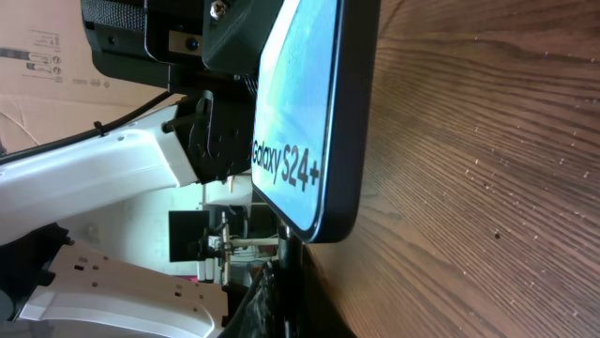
estimated depth of point column 69, row 88	77 centimetres
farther from camera (point column 132, row 150 vs point column 94, row 81)	point column 94, row 81
point column 370, row 151 distance from viewpoint	35 centimetres
nearest to cam (point column 258, row 130|point column 374, row 141)	point column 258, row 130
point column 132, row 150–point column 370, row 151 distance	24 centimetres
point column 396, row 213 depth estimate	30 centimetres
range point column 396, row 213 to point column 94, row 81	82 centimetres
